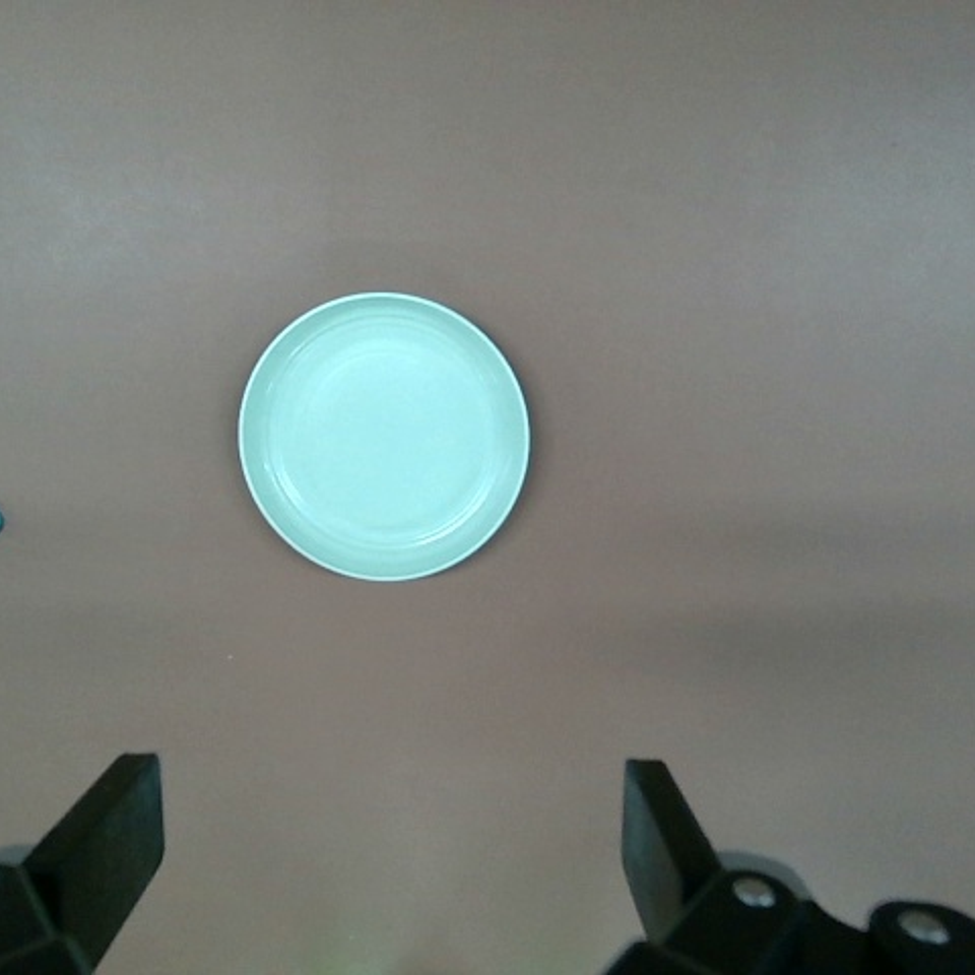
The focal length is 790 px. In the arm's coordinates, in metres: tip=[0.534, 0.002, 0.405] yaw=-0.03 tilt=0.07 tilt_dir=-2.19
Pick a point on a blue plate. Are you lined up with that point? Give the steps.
Blue plate: at (380, 415)
Where the gripper would land: (452, 477)
Offset right in the picture ~ -0.049 m
Offset up in the picture ~ 0.045 m
Picture right, in the arm's axes = (cos(yaw), sin(yaw)) = (cos(-0.03), sin(-0.03)) = (1.000, -0.030)
Picture up, in the arm's axes = (-sin(yaw), cos(yaw)) = (0.030, 1.000)
Move = offset right * picture right + offset up * picture up = -0.049 * (1.000, -0.030) + 0.045 * (0.030, 1.000) = (-0.048, 0.046) m
Target = tip + move = (0.534, 0.002) + (-0.048, 0.046) = (0.486, 0.048) m
Length of the move = sqrt((-0.048)**2 + 0.046**2) = 0.066 m
Lined up (within 0.02 m)? 0.066 >= 0.02, so no
